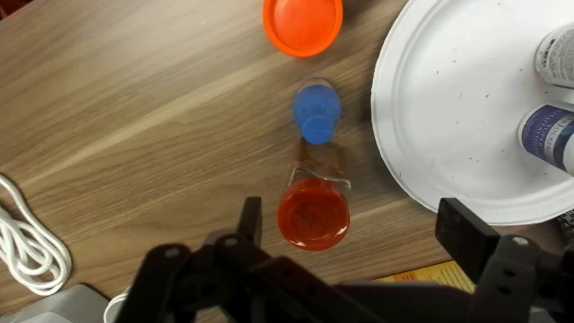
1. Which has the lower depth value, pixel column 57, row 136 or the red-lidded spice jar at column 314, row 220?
The red-lidded spice jar at column 314, row 220.
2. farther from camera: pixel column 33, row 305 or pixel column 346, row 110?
Pixel column 33, row 305.
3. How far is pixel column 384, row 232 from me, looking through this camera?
315 mm.
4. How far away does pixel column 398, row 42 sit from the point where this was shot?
239 mm.
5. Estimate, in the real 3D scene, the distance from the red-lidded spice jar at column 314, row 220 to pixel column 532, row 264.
112 mm.
